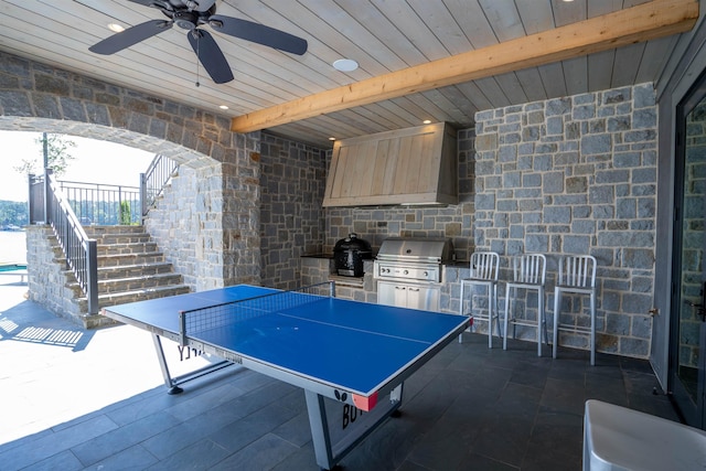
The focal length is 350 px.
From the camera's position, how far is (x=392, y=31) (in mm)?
2488

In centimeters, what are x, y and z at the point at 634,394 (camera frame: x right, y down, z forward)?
(214, 121, 266)

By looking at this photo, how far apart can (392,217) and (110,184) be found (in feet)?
18.6

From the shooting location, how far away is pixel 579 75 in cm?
310

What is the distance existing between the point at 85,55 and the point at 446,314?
3.50m

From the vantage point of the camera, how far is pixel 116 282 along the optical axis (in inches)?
204

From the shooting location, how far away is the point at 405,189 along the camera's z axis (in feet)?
15.1

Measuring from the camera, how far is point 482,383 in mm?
2873

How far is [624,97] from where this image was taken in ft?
11.1

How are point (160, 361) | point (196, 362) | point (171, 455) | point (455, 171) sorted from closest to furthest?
point (171, 455)
point (160, 361)
point (196, 362)
point (455, 171)

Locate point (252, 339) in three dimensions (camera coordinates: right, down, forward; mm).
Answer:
(-524, 539, 1817)

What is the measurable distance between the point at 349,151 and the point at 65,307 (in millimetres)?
4430

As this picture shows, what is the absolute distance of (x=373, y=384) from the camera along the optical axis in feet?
4.18

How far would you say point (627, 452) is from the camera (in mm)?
1117

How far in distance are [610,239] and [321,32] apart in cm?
331

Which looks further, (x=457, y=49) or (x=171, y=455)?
(x=457, y=49)

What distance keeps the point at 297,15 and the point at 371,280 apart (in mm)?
3513

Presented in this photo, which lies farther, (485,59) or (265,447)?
(485,59)

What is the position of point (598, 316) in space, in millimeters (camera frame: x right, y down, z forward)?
(2482, 814, 3537)

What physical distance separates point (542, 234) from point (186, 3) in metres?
3.73

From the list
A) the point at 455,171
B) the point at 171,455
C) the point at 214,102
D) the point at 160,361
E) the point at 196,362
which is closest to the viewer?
the point at 171,455

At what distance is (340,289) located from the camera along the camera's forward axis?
17.8 ft

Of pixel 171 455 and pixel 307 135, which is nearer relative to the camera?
pixel 171 455
